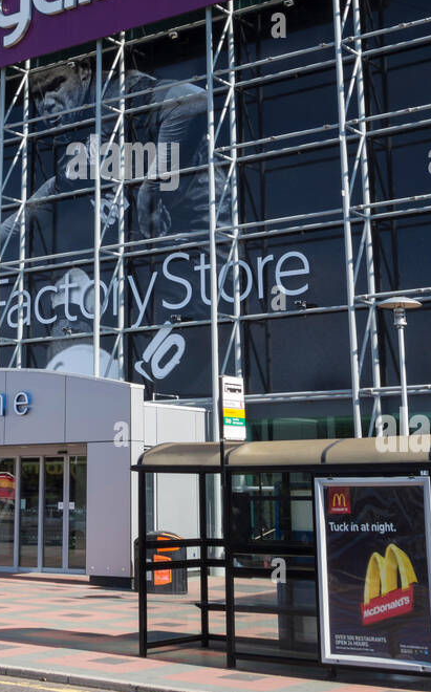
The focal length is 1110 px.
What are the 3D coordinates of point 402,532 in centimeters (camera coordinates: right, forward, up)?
(187, 1175, -186)

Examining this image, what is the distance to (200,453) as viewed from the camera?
13811mm

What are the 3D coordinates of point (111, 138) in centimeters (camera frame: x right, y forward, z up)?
(-246, 2611, 493)

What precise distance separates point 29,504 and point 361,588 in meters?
13.5

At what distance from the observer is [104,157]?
85.5 ft

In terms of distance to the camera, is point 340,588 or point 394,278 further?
point 394,278

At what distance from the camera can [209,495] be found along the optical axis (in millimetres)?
23832

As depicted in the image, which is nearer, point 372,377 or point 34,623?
point 34,623

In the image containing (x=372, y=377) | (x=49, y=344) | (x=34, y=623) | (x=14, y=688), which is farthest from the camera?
(x=49, y=344)

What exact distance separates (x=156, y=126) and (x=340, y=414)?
26.9 ft

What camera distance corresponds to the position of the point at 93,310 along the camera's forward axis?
25.4m

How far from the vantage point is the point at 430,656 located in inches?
452

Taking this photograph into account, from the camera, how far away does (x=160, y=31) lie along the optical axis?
25685 mm

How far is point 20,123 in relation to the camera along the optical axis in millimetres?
27734

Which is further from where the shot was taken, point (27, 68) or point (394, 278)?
point (27, 68)

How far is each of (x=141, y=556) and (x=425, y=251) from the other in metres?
10.8

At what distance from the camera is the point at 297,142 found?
23.6m

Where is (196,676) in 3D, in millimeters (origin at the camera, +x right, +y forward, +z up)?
(-220, 12255, -3461)

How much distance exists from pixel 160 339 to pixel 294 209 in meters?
4.17

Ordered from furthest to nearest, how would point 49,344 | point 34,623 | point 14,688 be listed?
1. point 49,344
2. point 34,623
3. point 14,688

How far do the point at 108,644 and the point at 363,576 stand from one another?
4131 mm

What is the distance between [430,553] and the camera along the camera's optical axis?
11500 mm

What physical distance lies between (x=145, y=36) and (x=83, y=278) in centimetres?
599
